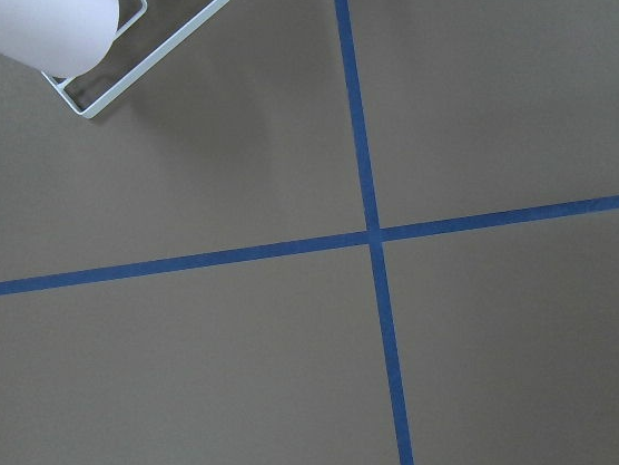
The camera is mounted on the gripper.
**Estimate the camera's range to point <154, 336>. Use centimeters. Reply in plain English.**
Roughly 38.9 centimetres from the viewpoint.

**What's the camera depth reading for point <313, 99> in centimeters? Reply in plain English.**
Around 38.7 centimetres.

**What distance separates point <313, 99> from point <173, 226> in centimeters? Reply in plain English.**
It's about 14.2 centimetres.

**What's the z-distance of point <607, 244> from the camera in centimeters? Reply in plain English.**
Roughly 38.0 centimetres from the viewpoint.

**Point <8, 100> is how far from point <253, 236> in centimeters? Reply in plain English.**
Approximately 21.5 centimetres.

